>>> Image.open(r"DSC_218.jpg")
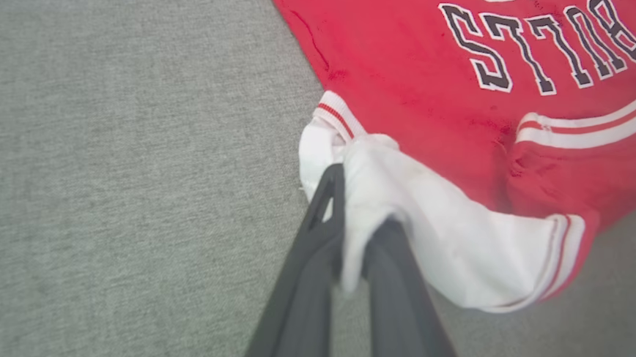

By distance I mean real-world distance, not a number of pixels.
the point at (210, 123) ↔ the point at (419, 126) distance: 4.1in
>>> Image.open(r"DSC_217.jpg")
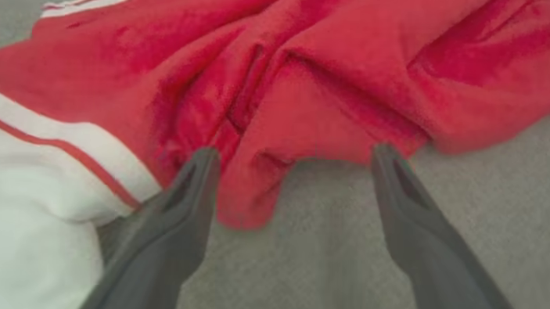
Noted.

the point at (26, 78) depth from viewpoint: 7.1in
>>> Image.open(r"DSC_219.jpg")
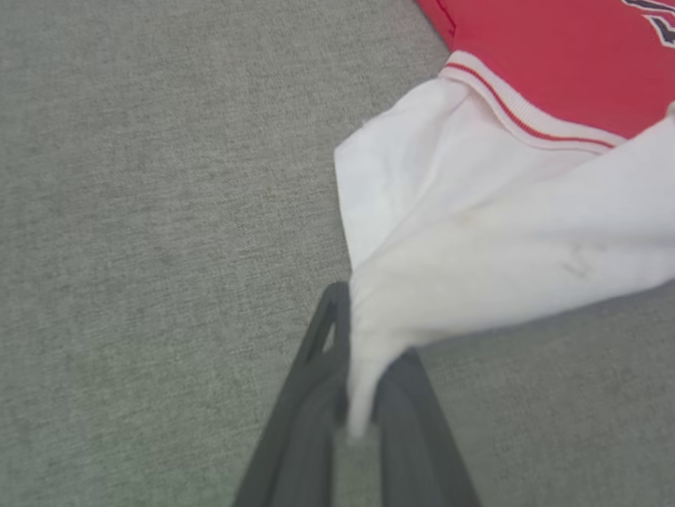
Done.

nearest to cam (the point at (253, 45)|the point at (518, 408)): the point at (518, 408)
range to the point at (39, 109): 7.0in
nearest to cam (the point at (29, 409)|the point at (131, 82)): the point at (29, 409)
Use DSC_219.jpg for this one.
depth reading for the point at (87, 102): 7.0in
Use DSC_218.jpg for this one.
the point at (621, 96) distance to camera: 8.0in
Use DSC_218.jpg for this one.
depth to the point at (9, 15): 7.5in
